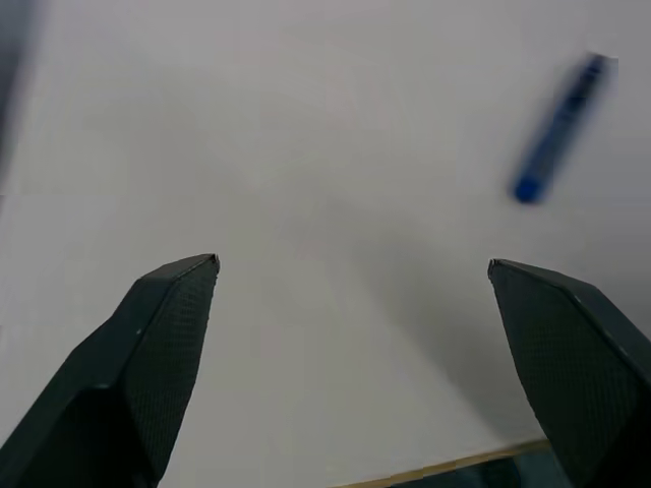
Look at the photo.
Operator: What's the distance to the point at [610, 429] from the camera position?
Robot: 6.0cm
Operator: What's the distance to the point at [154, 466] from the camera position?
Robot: 6.5cm
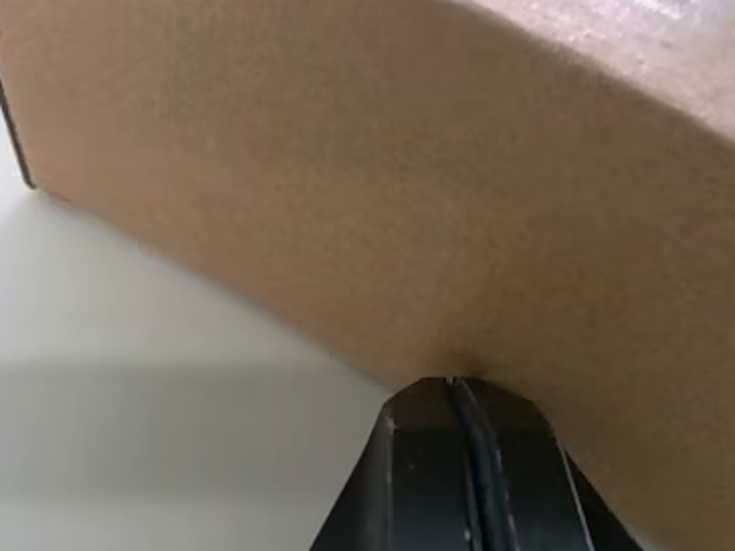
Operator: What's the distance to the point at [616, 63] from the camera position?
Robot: 6.5cm
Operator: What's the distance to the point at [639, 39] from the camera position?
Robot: 6.7cm
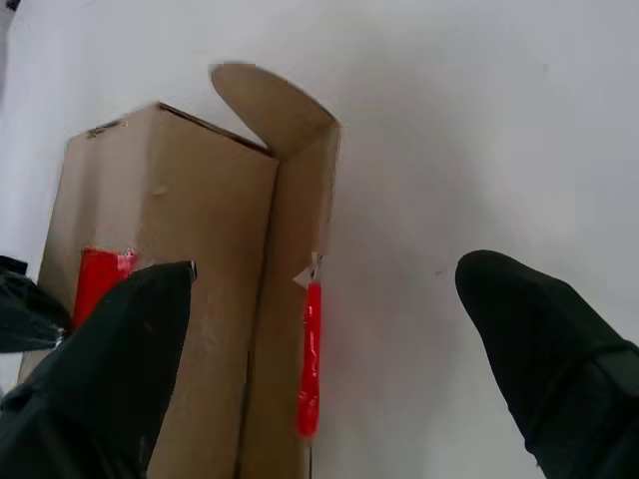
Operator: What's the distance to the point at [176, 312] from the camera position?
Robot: 8.5cm
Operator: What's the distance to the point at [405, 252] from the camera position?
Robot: 14.2cm
